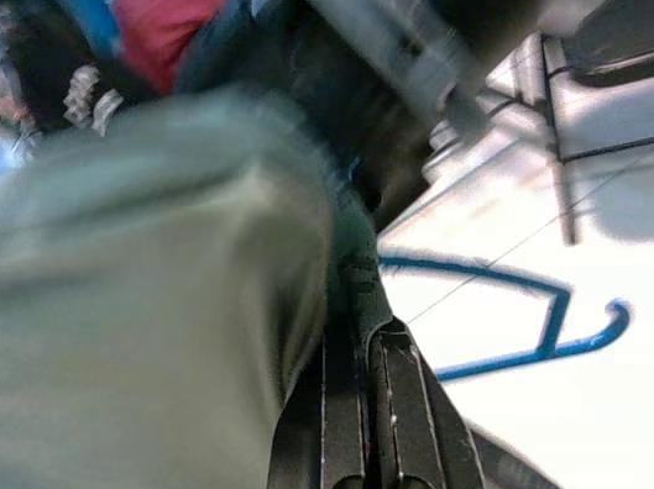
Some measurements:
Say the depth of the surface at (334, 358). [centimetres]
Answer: 7.6 cm.
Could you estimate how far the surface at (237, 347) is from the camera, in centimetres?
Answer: 8.4 cm.
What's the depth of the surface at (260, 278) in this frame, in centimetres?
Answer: 7.9 cm.
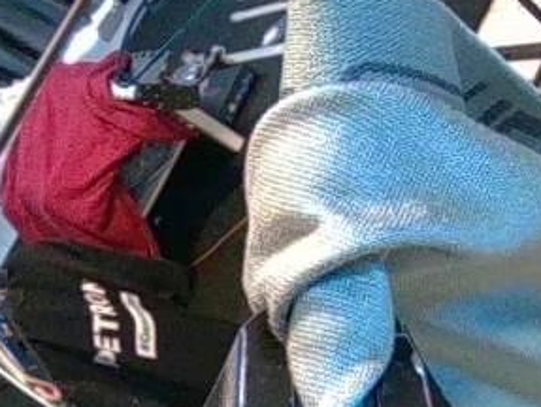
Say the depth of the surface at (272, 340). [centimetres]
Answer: 8.6 cm.
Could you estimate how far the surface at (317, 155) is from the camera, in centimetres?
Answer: 8.9 cm.
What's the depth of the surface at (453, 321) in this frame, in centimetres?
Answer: 10.6 cm.
